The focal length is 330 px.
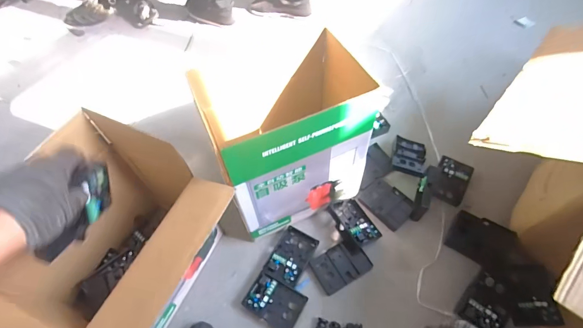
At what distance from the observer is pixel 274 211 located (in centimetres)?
73.2

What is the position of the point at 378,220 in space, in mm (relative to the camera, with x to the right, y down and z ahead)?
(216, 141, 821)

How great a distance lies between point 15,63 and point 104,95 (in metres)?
0.374

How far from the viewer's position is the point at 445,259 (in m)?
0.782

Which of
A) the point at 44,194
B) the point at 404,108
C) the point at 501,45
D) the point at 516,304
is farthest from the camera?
the point at 501,45

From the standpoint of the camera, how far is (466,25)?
4.223 feet

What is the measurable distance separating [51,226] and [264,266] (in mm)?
491

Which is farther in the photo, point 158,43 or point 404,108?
point 158,43

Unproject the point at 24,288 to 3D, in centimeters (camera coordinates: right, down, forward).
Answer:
(-44.3, 20.7, 55.0)

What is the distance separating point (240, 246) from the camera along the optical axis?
0.820 metres

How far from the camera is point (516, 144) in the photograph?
2.063 feet

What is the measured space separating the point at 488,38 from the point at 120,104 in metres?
1.340

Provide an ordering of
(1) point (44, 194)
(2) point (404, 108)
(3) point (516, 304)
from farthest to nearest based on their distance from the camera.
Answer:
(2) point (404, 108) > (3) point (516, 304) > (1) point (44, 194)

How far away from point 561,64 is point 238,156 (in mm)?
727

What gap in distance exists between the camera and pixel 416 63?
112.4 centimetres

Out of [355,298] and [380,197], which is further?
[380,197]

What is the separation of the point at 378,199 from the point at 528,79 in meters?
0.423

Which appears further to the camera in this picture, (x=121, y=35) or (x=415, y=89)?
(x=121, y=35)

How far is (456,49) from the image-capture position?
3.785 ft

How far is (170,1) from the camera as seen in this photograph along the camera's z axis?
131.0 cm

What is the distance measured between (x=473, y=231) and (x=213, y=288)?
0.620 metres

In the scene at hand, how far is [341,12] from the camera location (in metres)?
1.272

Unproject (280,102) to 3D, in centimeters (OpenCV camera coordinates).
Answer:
(-2.5, -13.9, 74.9)
